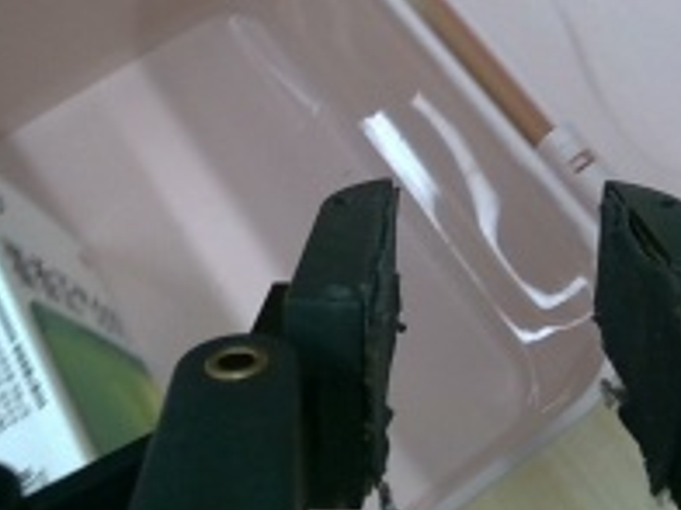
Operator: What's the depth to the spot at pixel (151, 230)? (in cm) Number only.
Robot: 29.3
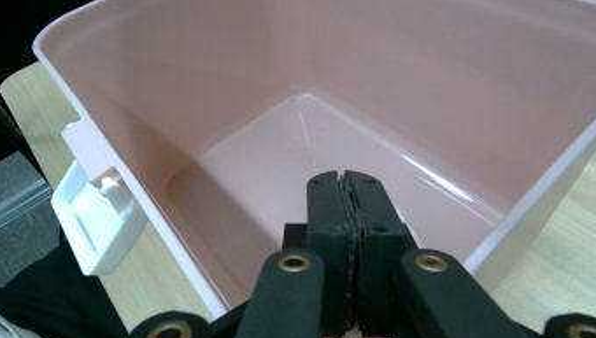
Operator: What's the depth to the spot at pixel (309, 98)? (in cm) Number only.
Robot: 31.8
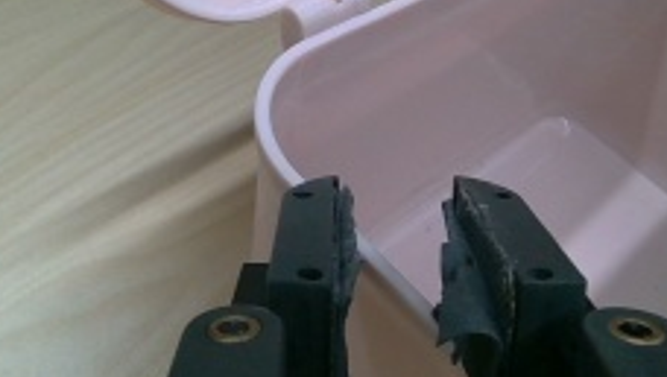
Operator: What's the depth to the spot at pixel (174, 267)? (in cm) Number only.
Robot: 23.8
